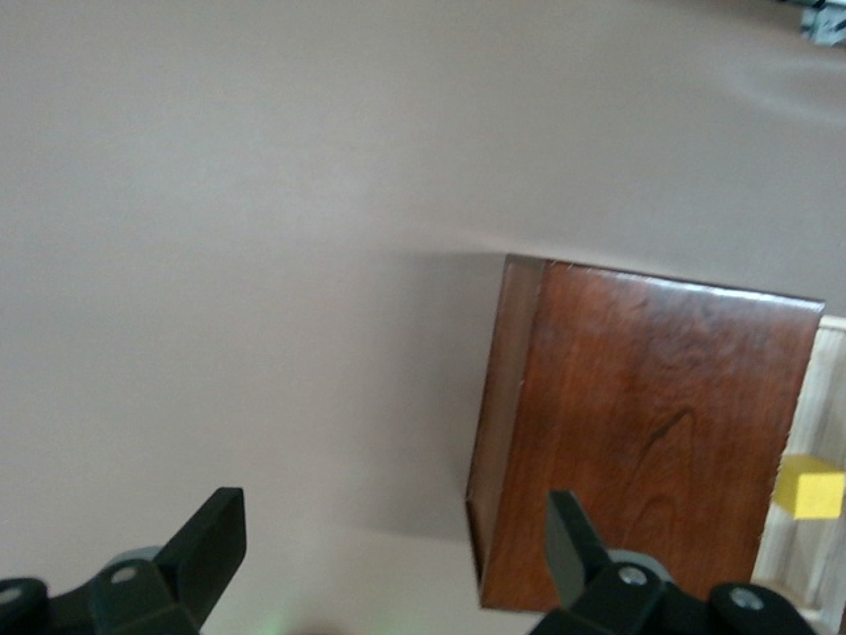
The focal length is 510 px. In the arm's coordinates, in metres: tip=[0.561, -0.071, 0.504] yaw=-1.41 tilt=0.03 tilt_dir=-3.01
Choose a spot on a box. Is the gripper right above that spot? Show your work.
Box: pixel (635, 423)
Where the gripper would land: (420, 325)
Gap right in the image ≈ 0.200 m
Gap up in the image ≈ -0.068 m
Image right, in the arm's axes = (cos(yaw), sin(yaw)) = (cos(-1.41), sin(-1.41)) = (0.160, -0.987)
Image up, in the arm's axes = (-sin(yaw), cos(yaw)) = (0.987, 0.160)
Move = gap right × image right + gap up × image up = 0.200 × (0.160, -0.987) + (-0.068) × (0.987, 0.160) = (-0.035, -0.208) m
New position = tip + move = (0.561, -0.071) + (-0.035, -0.208) = (0.526, -0.279) m
Distance to move = √((-0.035)² + (-0.208)²) = 0.211 m
Lined up (within 0.02 m)? 0.211 ≥ 0.02, so no
